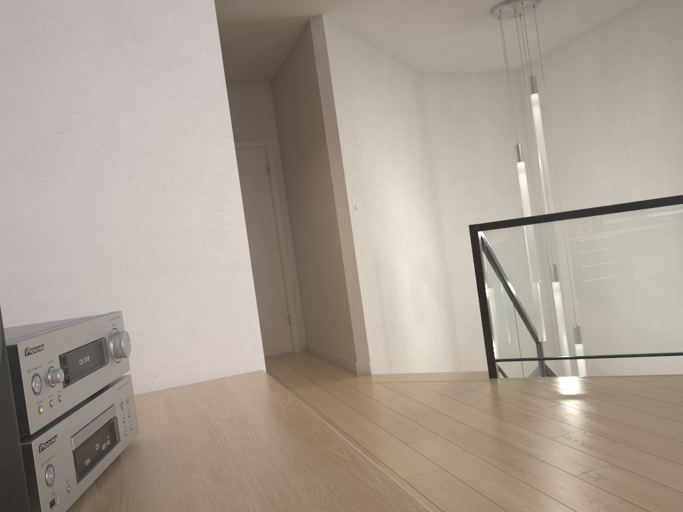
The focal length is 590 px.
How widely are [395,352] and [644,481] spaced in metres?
2.83

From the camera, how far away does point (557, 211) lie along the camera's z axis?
21.2ft

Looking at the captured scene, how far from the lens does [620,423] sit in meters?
2.70

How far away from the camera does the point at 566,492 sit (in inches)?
82.6

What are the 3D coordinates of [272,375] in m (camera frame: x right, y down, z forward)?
(-0.57, 0.99, 4.89)

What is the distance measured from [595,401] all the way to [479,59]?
4.11 m

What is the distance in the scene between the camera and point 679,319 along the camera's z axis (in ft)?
11.0

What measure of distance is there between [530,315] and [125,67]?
3126mm

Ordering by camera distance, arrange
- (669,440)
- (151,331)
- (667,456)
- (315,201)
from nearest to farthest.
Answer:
(151,331) → (667,456) → (669,440) → (315,201)

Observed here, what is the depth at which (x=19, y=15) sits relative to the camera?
106cm

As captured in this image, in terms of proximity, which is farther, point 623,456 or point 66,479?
point 623,456

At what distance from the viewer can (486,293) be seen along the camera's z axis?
3804mm

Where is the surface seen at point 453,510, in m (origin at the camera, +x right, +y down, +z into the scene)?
(0.39, 0.89, 2.08)

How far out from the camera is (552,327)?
365cm

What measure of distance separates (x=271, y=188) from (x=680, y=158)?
3633 mm

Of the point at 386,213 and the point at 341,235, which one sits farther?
the point at 386,213

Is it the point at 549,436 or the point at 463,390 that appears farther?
the point at 463,390

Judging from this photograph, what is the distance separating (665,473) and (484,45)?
4500 millimetres

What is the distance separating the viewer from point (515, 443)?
263cm

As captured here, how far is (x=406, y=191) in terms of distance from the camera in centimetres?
554

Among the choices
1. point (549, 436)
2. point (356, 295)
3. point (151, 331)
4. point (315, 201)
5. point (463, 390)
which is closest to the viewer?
point (151, 331)

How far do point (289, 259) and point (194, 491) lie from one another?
17.4 ft

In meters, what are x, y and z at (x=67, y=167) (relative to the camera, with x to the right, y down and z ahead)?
(-0.50, -0.16, 1.08)
